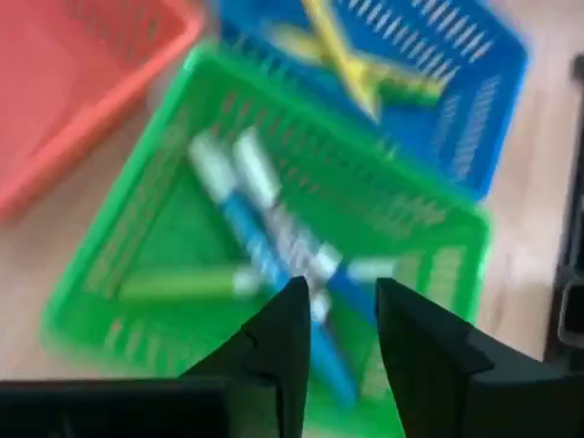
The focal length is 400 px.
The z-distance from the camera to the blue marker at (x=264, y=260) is 171 mm.
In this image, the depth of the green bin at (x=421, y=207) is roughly 186 mm.
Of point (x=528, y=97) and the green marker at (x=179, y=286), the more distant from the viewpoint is point (x=528, y=97).
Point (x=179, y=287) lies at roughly 166 mm from the camera.
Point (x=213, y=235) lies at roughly 189 mm from the camera.
